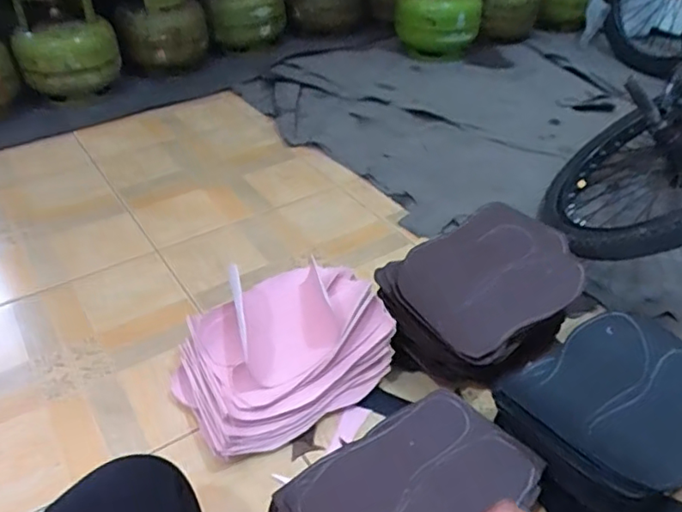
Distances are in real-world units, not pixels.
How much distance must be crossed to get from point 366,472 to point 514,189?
0.84 m

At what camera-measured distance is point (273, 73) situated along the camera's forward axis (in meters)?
1.63

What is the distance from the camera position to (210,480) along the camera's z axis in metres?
0.70

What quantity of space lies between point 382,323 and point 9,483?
0.49 m

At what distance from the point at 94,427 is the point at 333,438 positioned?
313 mm

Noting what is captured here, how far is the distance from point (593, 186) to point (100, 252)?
36.00 inches

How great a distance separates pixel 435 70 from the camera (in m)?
1.61

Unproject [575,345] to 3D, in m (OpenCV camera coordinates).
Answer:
(0.305, 0.117, 0.752)

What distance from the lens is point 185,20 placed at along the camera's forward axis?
1677 mm

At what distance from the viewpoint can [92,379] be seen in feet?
2.69

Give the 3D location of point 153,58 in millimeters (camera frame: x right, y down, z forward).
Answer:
(-547, -575, 1688)

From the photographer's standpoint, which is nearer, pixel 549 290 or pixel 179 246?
pixel 549 290

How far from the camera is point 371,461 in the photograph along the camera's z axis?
648 mm

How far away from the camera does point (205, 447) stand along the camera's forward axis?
729 mm

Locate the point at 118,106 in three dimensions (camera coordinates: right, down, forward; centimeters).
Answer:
(-58.7, -39.3, 152.5)

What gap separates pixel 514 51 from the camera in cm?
167.6

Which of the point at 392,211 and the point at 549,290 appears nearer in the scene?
the point at 549,290

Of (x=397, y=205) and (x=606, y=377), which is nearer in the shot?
(x=606, y=377)

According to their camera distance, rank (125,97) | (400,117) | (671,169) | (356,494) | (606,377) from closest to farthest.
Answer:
(356,494), (606,377), (671,169), (400,117), (125,97)

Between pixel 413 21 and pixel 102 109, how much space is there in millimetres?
857

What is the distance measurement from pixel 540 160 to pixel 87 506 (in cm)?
112.7

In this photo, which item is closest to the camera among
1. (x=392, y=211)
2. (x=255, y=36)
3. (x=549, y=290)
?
(x=549, y=290)

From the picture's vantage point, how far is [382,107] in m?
1.41
